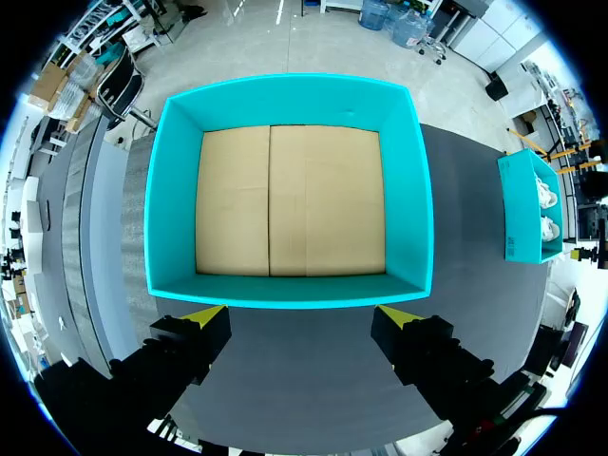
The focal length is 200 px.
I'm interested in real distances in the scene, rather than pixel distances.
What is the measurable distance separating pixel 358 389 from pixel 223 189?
520 millimetres

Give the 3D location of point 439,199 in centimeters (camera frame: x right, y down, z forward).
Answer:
(28.9, -6.9, 34.9)

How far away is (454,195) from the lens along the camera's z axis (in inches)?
13.77

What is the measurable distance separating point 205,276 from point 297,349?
8.73 inches

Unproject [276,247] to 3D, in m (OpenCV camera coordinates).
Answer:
(-0.044, 0.025, 0.342)

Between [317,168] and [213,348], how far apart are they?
324 millimetres

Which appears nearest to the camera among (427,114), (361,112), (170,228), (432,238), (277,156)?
(432,238)

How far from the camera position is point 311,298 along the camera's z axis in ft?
0.720

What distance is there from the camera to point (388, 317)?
0.085m

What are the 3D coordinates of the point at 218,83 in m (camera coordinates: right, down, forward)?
(-0.120, -0.215, 0.210)

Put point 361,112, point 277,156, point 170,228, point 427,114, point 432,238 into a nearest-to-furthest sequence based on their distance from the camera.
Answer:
1. point 432,238
2. point 170,228
3. point 361,112
4. point 277,156
5. point 427,114

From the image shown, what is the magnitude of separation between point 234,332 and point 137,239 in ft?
1.007

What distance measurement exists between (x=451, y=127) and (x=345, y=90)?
61.27 inches

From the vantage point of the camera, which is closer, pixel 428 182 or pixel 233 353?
pixel 428 182

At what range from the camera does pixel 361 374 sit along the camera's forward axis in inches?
13.62

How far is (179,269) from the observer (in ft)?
0.920

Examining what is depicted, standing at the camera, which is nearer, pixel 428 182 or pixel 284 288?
pixel 428 182

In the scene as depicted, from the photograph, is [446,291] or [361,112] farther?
[446,291]

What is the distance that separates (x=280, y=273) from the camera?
34.2 centimetres

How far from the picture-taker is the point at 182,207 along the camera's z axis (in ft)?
0.979

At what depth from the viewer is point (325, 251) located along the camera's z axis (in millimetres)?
342

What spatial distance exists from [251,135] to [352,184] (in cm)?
21.2

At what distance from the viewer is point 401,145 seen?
26.3 cm
